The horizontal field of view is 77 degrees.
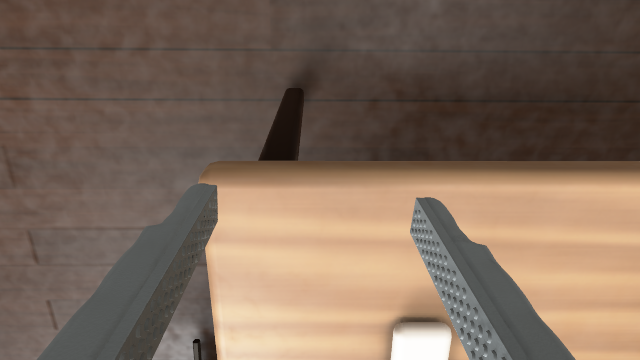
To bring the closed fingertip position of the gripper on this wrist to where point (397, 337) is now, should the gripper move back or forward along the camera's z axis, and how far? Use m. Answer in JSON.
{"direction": "forward", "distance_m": 0.238}

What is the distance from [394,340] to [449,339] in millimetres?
55

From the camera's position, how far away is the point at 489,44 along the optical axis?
1049 millimetres

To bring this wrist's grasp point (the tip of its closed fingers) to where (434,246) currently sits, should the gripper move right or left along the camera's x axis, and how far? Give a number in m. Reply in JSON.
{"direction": "right", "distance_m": 0.041}

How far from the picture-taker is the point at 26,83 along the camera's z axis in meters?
1.063

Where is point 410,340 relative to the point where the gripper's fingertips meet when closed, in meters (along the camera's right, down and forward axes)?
(0.092, 0.149, 0.235)

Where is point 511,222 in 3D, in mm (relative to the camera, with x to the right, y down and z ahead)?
(181, 40, 381)

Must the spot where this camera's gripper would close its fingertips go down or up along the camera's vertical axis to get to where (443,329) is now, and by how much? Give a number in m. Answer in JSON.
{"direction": "down", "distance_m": 0.139}

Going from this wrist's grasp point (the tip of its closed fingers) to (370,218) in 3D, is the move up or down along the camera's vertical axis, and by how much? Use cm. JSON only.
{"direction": "down", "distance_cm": 2.4}

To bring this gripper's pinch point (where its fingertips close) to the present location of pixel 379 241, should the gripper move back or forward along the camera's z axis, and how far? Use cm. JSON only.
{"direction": "forward", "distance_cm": 21.8}

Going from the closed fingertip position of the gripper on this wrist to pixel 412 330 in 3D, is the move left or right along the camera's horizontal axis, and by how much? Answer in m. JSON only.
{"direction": "right", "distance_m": 0.095}

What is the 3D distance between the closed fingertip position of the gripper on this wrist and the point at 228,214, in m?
0.222

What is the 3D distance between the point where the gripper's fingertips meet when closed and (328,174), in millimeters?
200

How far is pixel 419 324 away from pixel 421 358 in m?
0.035

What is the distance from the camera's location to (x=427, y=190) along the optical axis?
367 millimetres

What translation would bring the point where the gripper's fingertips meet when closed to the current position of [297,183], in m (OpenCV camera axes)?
(-0.019, -0.009, 0.196)

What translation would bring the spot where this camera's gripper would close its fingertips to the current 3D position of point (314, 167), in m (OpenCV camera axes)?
(-0.004, -0.024, 0.208)

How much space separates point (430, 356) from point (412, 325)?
0.123 ft

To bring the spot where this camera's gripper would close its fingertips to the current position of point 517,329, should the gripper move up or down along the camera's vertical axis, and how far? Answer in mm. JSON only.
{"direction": "down", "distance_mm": 23}

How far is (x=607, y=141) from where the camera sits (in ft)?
3.777
